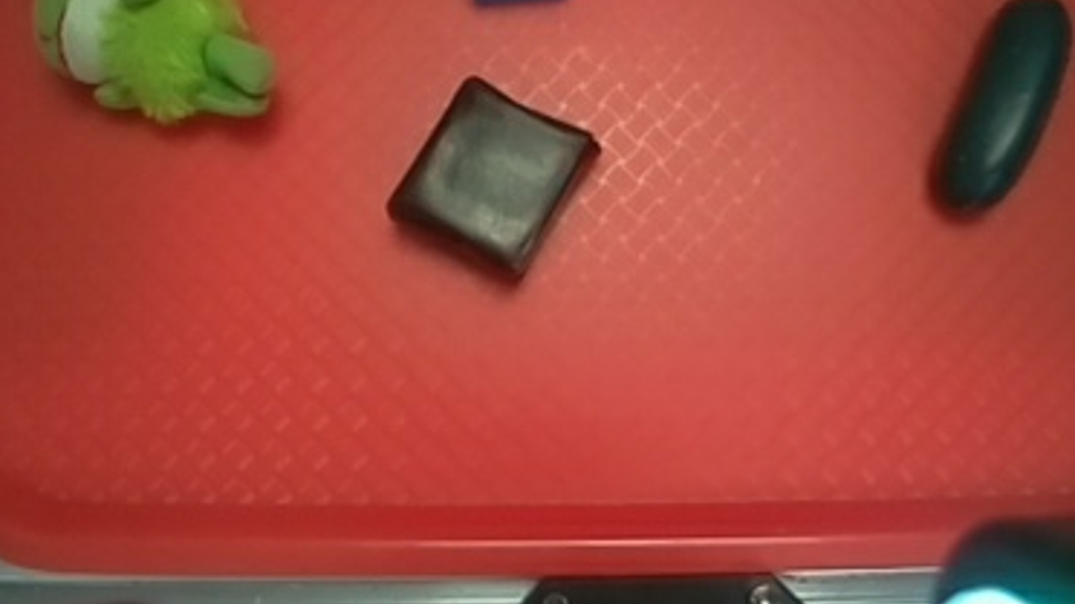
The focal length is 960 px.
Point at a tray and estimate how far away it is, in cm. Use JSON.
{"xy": [582, 486], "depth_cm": 27.3}
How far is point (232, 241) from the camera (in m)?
0.273
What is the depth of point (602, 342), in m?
0.275
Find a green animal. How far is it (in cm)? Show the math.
Pixel: (151, 39)
Edges: (36, 21), (272, 65)
Size in the image = √((272 − 36)² + (65 − 21)²) = 240 px
Physical size ≈ 6.6 cm
Depth = focal length × physical size / size in the image = 960 × 6.6 / 240 = 26.4 cm
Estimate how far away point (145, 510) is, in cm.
26.8
